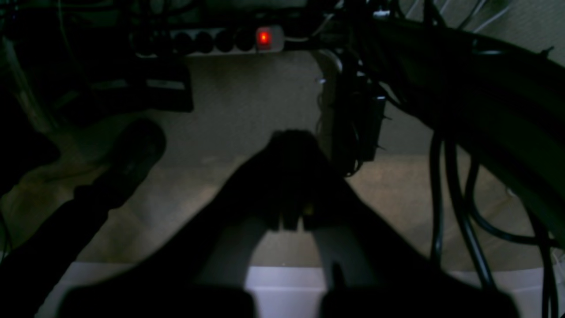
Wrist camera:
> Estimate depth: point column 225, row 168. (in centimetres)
approx. 76 centimetres
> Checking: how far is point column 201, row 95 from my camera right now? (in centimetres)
approx. 63 centimetres
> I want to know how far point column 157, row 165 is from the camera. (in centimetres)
approx. 77 centimetres
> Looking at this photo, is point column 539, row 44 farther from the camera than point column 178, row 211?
no
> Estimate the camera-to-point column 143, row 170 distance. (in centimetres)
approx. 68 centimetres
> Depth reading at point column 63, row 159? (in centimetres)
approx. 76 centimetres
